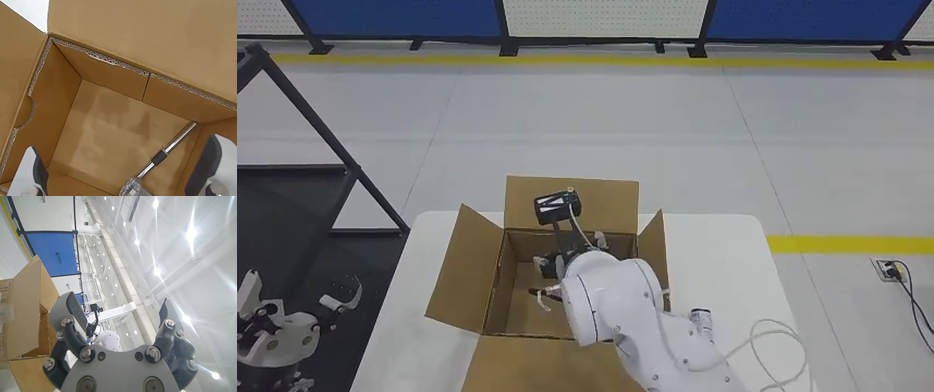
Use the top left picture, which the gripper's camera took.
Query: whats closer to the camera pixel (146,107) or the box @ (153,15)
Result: box @ (153,15)
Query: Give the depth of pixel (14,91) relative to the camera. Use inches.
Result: 9.5
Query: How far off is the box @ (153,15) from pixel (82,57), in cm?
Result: 12.5
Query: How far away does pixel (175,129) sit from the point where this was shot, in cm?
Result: 36.2
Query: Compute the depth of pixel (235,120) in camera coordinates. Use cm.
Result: 23.8
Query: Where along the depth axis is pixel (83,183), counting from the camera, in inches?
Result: 13.8
